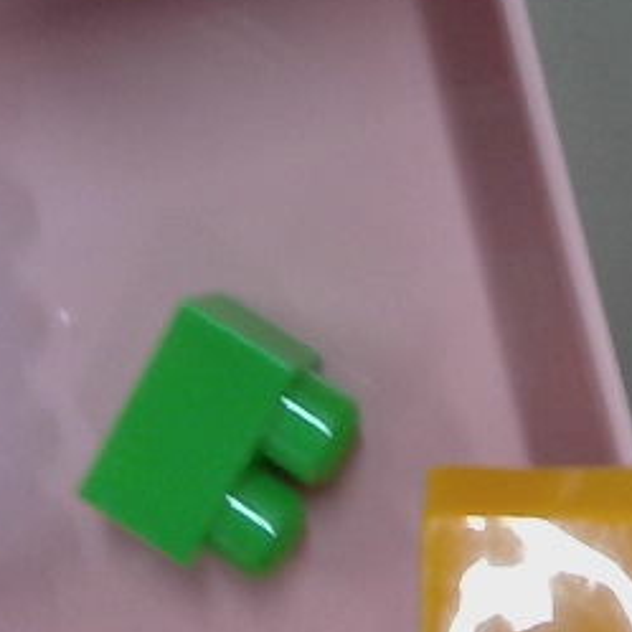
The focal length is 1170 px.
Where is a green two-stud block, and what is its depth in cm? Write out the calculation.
Position in the image: (229, 417)
Edges: (136, 392), (288, 479)
Size in pixels = √((288 - 136)² + (479 - 392)²) = 175 px
Physical size ≈ 5.2 cm
Depth = focal length · physical size / size in pixels = 1170 · 5.2 / 175 = 34.8 cm
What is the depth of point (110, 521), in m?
0.359
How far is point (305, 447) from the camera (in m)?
0.320
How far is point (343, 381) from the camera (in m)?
0.349
